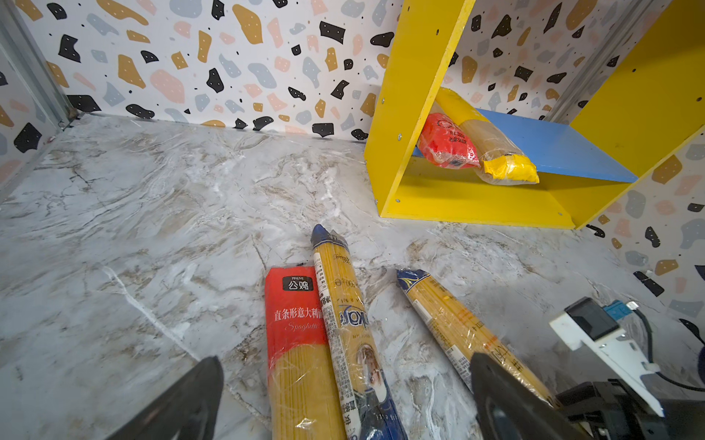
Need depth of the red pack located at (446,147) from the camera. 12.8 in
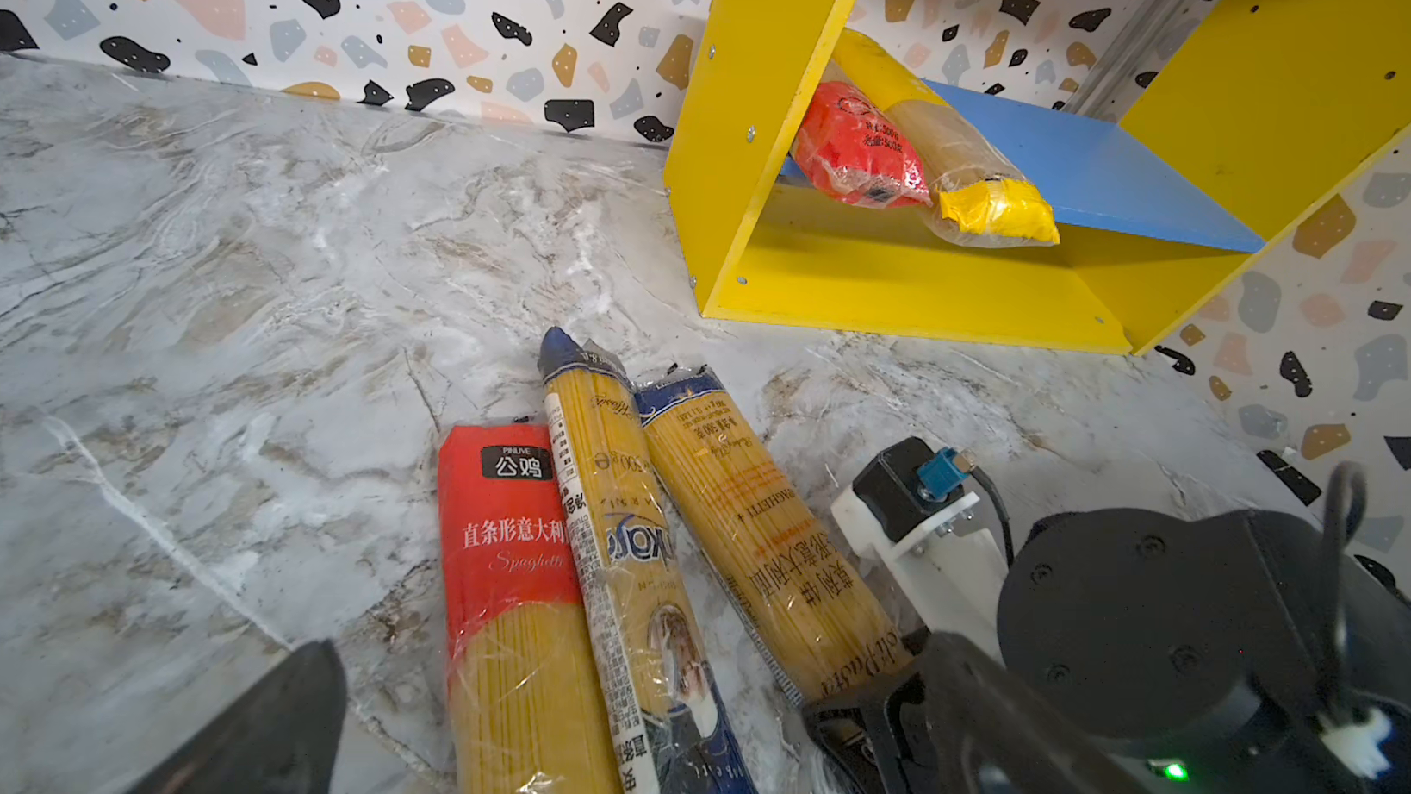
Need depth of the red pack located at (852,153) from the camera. 13.4 in
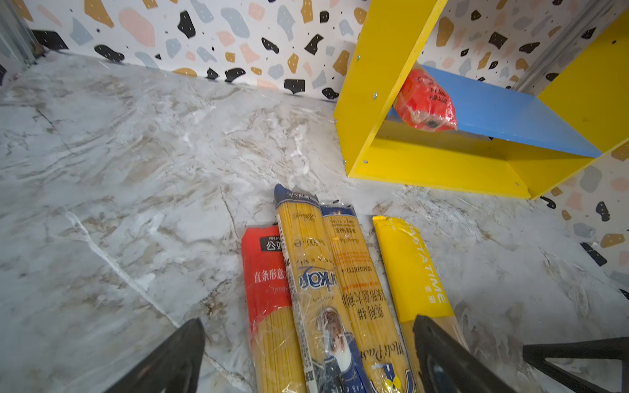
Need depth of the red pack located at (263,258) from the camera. 10.5 in
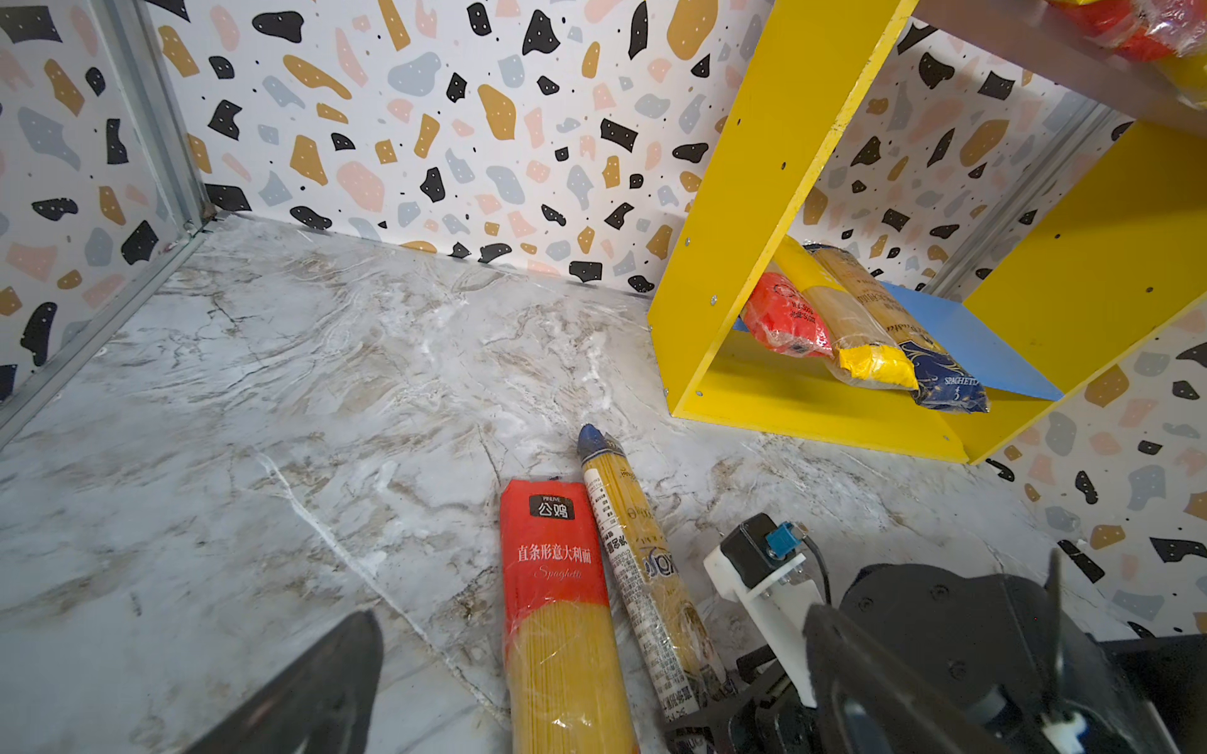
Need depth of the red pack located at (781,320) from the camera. 15.1 in
